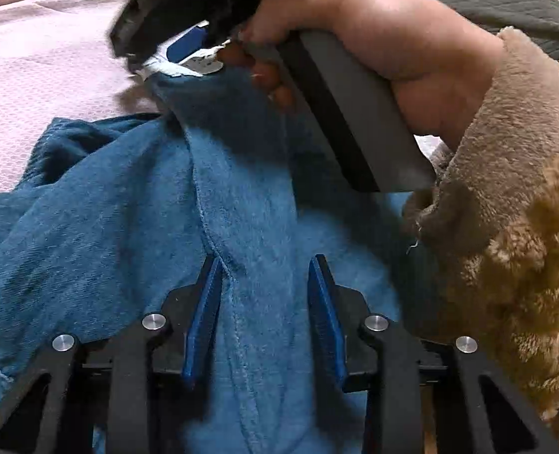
<question>Give the depth of pixel [34, 155] relative to the camera.
Options: 197 millimeters | 730 millimeters | 102 millimeters | 379 millimeters</question>
<answer>102 millimeters</answer>
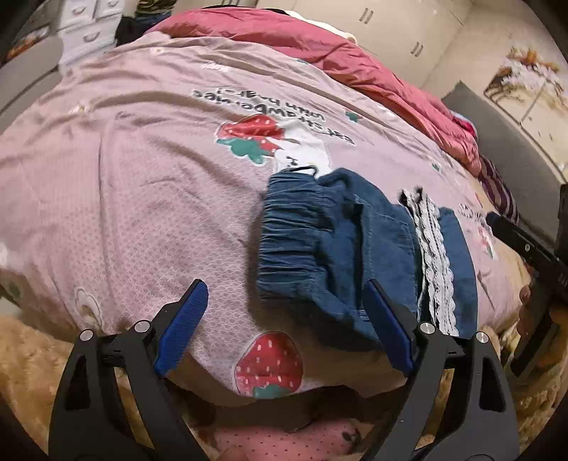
<question>Give the depth of the folded blue denim pants located at [355, 255] relative to the camera.
Options: 156 millimeters | 270 millimeters</question>
<answer>156 millimeters</answer>
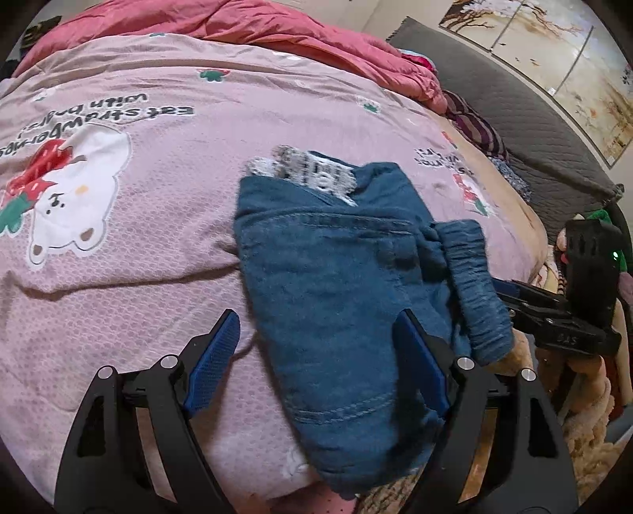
<question>Give the depth of the pink printed bedspread located at [131, 222] relative to the camera.
Options: 73 millimeters | 115 millimeters</question>
<answer>115 millimeters</answer>
